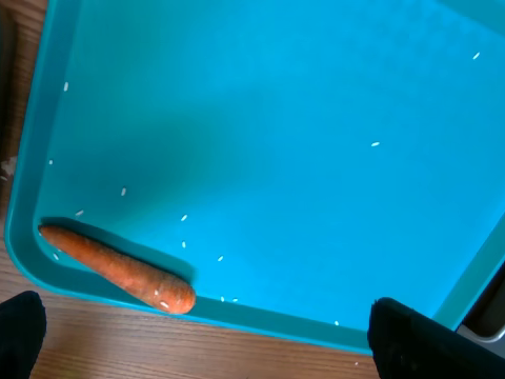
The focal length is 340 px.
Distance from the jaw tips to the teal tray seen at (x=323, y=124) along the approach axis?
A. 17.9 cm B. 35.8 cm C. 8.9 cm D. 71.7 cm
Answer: A
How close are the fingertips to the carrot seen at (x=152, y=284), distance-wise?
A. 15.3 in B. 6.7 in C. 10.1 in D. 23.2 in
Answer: B
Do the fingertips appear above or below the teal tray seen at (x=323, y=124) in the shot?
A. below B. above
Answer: A
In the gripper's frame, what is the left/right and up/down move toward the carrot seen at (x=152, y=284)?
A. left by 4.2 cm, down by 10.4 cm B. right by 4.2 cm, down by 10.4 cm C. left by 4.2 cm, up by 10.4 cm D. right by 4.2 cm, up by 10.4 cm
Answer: A
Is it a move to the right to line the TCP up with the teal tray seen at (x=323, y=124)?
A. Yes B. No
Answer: A
